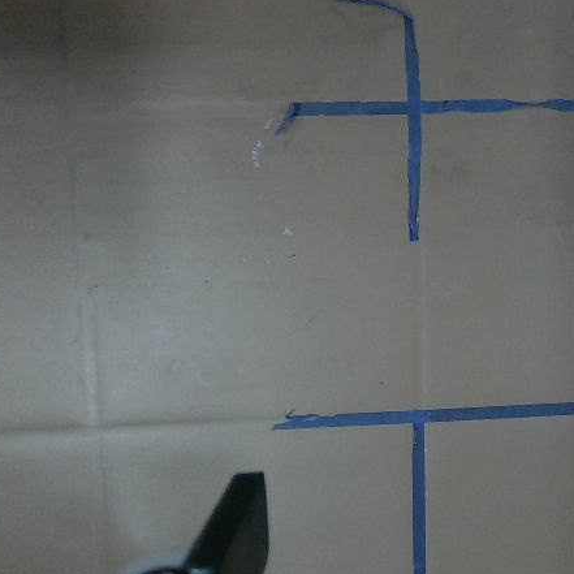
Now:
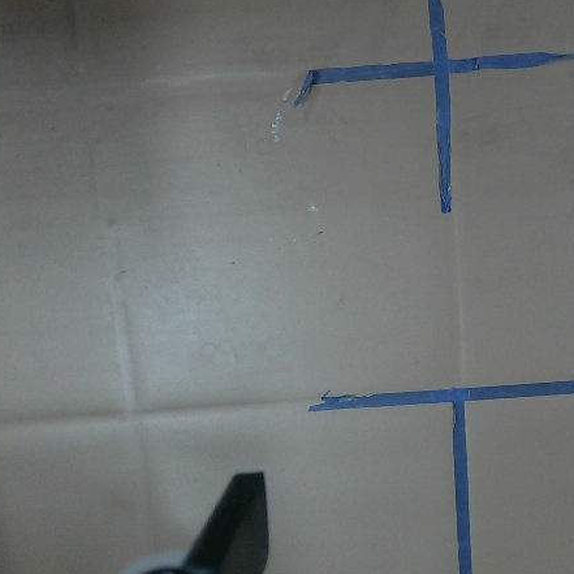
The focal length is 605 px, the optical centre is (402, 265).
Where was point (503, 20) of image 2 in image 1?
[471, 68]
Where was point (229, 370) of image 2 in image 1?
[196, 387]
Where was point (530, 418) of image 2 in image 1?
[486, 440]
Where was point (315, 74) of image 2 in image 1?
[297, 107]
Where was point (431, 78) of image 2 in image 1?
[405, 117]
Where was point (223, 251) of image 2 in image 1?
[197, 270]
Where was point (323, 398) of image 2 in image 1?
[287, 417]
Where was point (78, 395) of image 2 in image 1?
[40, 408]
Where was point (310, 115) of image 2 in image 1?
[289, 144]
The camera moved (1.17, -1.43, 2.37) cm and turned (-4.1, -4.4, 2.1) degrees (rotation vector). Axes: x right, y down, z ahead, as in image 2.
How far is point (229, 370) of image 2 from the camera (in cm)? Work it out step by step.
Match in image 1: (196, 387)
Lens distortion: small
Without the rotation = (196, 387) rotated by (4.1, 4.4, -2.1) degrees = (252, 347)
Parallax in x = 252 - 229 = 23 px
Pixels from centre = 252 - 402 = -150 px
Depth = (focal length * move right - pixels from centre * move ahead) / parallax = (605 * 1.17 - (-150) * 2.37) / 23 = (707.85 - (-355.5)) / 23 = 1063.35 / 23 = 46.2 cm
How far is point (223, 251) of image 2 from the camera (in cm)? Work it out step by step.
Match in image 1: (197, 270)
Lens distortion: small
Without the rotation = (197, 270) rotated by (4.1, 4.4, -2.1) degrees = (247, 234)
Parallax in x = 247 - 223 = 24 px
Pixels from centre = 247 - 402 = -155 px
Depth = (focal length * move right - pixels from centre * move ahead) / parallax = (605 * 1.17 - (-155) * 2.37) / 24 = (707.85 - (-367.35)) / 24 = 1075.2 / 24 = 44.8 cm
